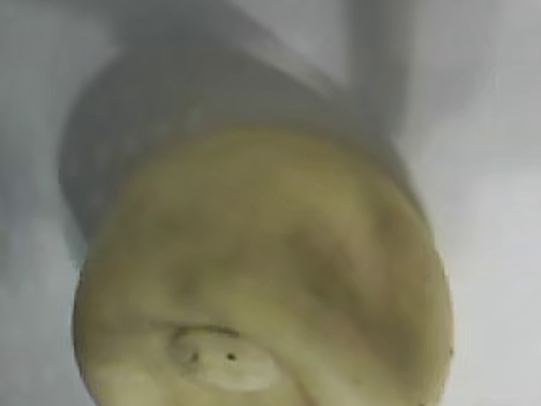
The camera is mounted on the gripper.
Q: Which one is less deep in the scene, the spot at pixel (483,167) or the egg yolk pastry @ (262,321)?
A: the egg yolk pastry @ (262,321)
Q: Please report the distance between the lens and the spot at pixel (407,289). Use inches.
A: ~5.9 inches
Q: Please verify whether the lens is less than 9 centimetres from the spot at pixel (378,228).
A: nope
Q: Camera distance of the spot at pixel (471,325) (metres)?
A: ~0.170 metres
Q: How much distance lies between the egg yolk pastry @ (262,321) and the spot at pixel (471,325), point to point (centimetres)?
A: ~4.9 centimetres
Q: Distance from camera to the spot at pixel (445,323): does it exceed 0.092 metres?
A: yep
